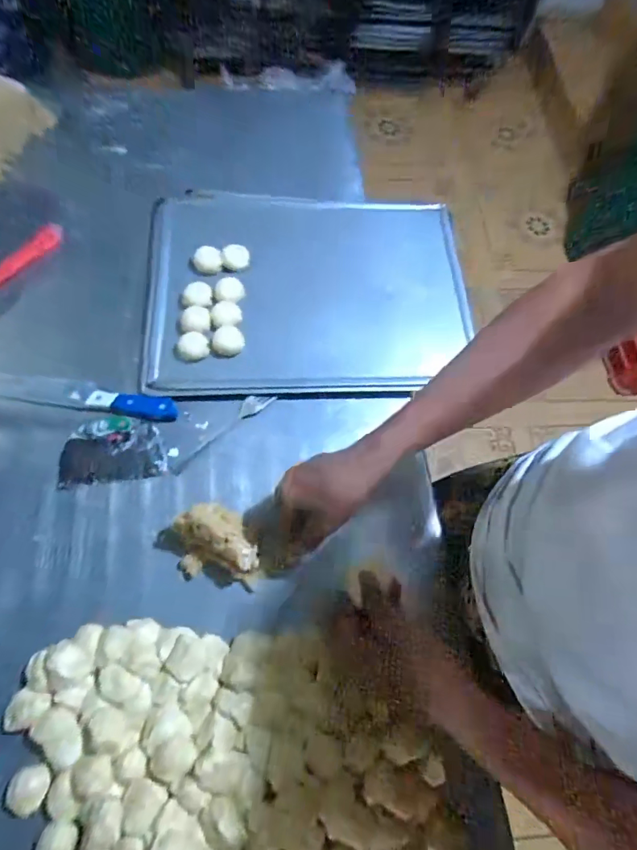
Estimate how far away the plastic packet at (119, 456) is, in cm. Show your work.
Opposite edges: (58, 461), (165, 448)
Real span ≈ 13.3 cm
Apparent span = √((165 - 58)² + (461 - 448)²) = 108 px
Focal length ≈ 450 px
Depth = focal length · real span / apparent span = 450 · 13.3 / 108 = 55.4 cm
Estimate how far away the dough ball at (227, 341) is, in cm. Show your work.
Opposite edges: (210, 342), (245, 342)
Real span ≈ 4.6 cm
Apparent span = 245 - 210 = 35 px
Depth = focal length · real span / apparent span = 450 · 4.6 / 35 = 59.1 cm
